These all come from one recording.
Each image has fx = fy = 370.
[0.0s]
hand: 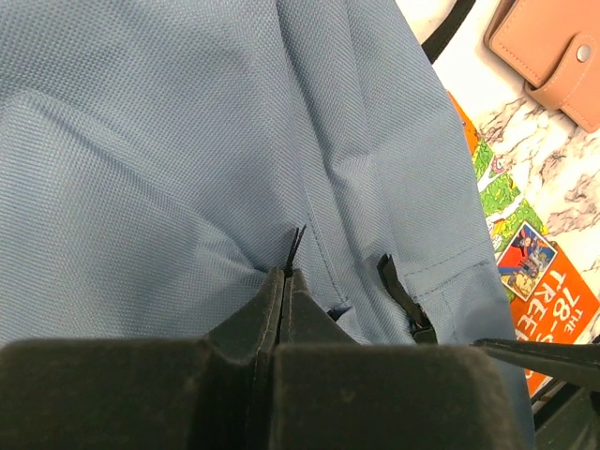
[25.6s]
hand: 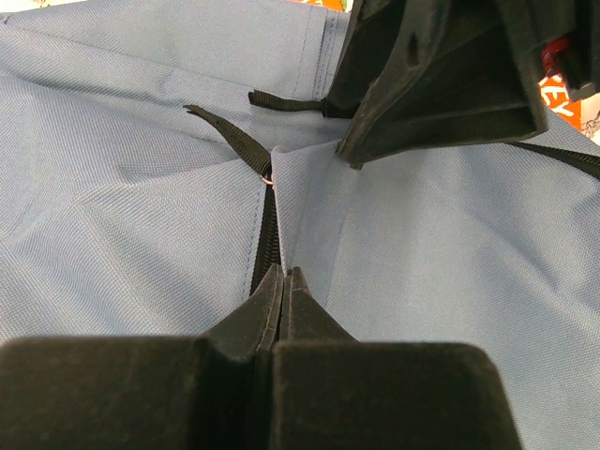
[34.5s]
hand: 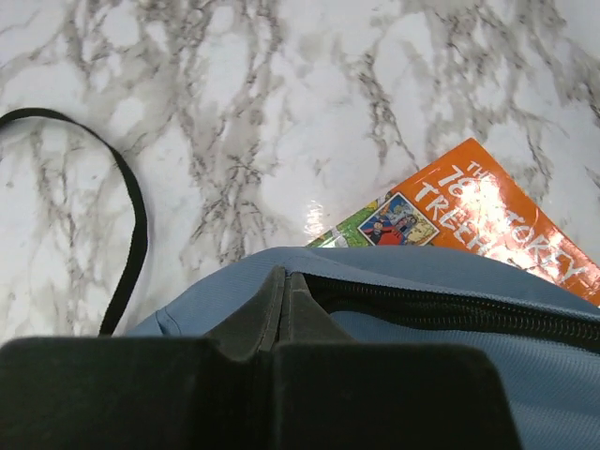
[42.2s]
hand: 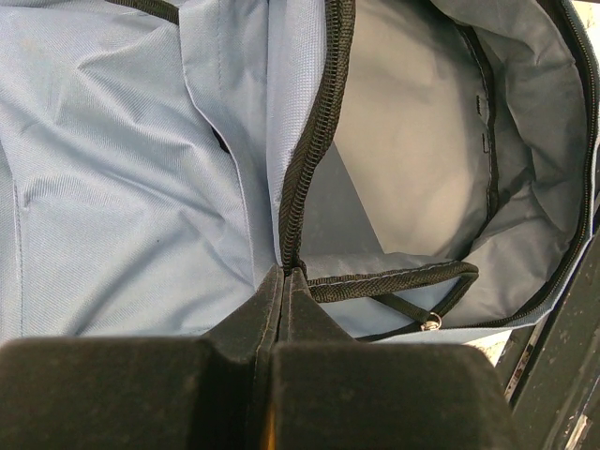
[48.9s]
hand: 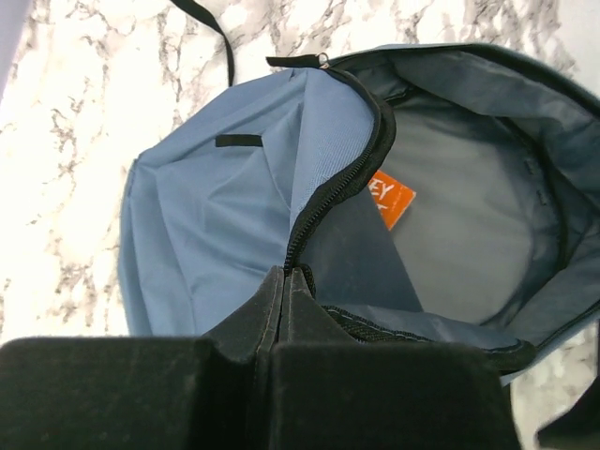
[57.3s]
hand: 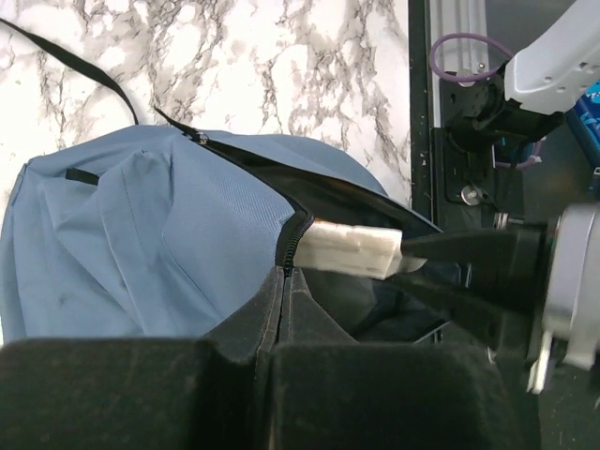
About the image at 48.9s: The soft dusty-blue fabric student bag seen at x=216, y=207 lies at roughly 304 mm from the camera.
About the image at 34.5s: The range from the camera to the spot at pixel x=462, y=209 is 243 mm.
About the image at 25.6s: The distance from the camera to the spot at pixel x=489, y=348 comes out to 188 mm.
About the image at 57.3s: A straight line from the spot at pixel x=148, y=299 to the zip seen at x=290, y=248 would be 216 mm long.
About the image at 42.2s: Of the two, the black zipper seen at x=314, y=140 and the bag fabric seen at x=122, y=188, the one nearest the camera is the black zipper.
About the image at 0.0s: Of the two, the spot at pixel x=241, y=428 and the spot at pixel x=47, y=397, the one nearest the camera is the spot at pixel x=47, y=397.
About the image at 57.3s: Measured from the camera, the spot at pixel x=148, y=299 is 312 mm away.
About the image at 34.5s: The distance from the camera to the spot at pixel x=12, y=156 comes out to 337 mm.
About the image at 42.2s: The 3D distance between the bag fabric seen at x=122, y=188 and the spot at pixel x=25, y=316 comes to 110 mm.
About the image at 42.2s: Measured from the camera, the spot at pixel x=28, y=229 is 249 mm away.
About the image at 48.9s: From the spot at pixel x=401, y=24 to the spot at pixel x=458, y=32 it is 65 mm.
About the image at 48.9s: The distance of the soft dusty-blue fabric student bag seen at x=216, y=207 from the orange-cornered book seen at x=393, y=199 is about 158 mm.
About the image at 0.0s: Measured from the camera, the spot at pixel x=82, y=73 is 129 mm away.
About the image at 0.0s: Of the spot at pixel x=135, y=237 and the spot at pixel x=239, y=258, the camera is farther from the spot at pixel x=239, y=258.
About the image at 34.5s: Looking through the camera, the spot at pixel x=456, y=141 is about 277 mm away.
